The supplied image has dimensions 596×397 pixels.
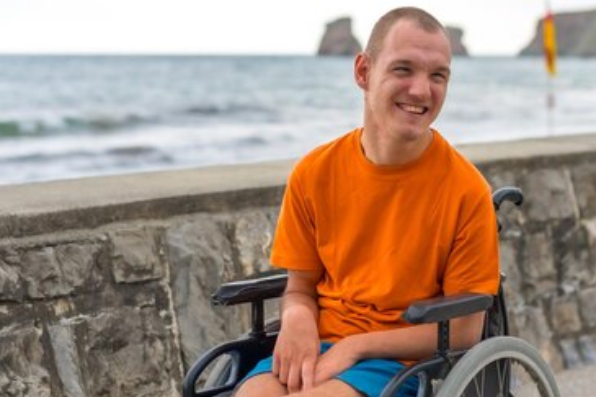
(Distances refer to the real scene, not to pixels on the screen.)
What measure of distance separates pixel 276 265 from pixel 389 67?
1.60ft

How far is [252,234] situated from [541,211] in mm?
1446

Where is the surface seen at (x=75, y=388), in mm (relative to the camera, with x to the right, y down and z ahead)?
(-566, 483, 3594)

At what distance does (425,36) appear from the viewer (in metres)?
2.62

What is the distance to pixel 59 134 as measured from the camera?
22.0 metres

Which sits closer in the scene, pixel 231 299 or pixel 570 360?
pixel 231 299

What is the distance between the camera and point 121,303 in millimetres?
3722

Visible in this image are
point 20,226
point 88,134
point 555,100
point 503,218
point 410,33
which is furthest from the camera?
point 555,100

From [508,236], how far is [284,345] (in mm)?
2454

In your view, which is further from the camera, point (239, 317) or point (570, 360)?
point (570, 360)

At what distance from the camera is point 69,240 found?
3.63m

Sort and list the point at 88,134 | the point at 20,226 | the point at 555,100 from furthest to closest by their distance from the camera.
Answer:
1. the point at 555,100
2. the point at 88,134
3. the point at 20,226

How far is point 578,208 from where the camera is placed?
5.31m

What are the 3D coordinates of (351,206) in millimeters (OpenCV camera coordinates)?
(105, 16, 2721)

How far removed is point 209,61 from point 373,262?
61.1m

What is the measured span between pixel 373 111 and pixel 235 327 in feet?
4.89

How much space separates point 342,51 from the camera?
7361 cm

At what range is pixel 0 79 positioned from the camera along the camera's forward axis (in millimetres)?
43197

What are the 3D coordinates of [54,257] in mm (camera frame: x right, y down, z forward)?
(-619, 149, 3579)

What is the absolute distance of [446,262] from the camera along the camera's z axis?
2.68 metres

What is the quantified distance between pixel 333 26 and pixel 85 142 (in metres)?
54.0

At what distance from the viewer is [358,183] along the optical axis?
107 inches

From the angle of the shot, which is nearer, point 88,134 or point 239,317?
point 239,317
